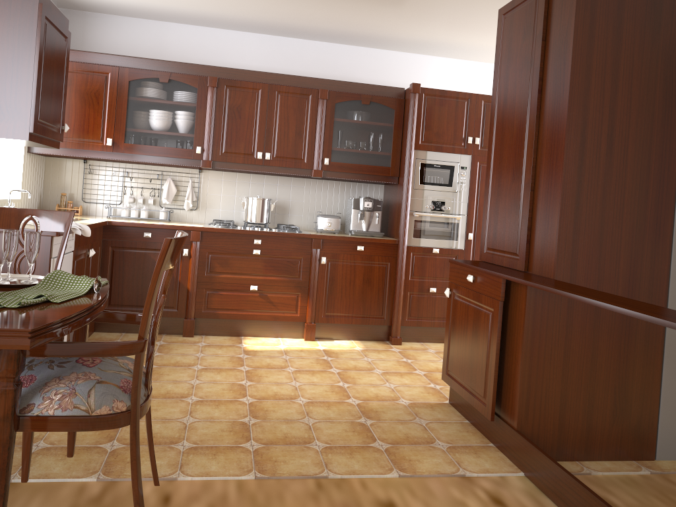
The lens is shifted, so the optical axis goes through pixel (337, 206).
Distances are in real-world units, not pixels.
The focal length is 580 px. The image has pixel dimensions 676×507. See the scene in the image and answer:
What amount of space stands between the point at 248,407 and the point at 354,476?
83cm

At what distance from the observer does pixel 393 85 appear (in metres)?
5.16

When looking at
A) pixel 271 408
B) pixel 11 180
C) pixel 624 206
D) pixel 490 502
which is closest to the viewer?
pixel 490 502

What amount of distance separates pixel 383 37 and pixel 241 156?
5.01ft

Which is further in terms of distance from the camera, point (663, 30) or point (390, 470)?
point (663, 30)

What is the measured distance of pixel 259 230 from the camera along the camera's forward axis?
436 cm

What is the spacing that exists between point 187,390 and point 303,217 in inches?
85.5

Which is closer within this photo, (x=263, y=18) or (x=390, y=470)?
(x=390, y=470)

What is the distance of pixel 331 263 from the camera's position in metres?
4.50

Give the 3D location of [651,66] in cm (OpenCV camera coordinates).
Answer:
(140, -63, 261)

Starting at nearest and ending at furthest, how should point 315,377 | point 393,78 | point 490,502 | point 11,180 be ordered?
point 490,502
point 315,377
point 11,180
point 393,78

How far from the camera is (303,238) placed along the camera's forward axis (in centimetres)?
445

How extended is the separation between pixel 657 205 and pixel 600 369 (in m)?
0.78

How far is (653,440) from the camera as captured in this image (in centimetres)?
264

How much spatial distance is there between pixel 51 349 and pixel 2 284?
0.38 metres

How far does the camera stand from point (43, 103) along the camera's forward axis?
10.1 feet

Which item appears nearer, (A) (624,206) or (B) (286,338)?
(A) (624,206)

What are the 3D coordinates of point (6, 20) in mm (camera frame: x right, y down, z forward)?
(-1656, -930, 2918)

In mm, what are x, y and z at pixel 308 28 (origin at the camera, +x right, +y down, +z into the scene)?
(-236, -1432, 4691)

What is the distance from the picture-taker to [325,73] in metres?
5.05

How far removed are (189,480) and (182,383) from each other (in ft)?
3.63

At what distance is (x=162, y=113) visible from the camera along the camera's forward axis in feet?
14.3

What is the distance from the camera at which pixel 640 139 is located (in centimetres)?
260
